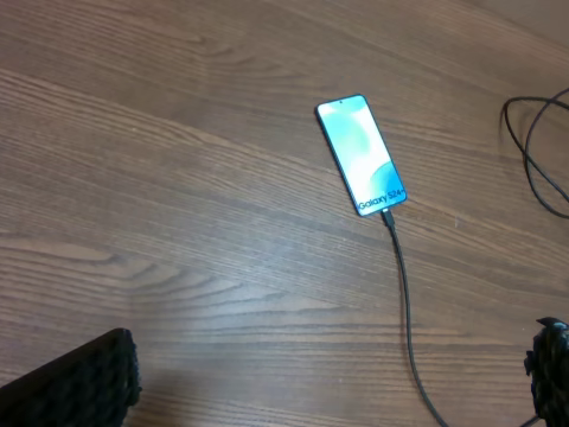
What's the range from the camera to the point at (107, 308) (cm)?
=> around 40.3 cm
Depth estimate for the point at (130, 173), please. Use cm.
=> around 43.7 cm
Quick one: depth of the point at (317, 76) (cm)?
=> around 51.5 cm
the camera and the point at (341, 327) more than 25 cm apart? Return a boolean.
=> true
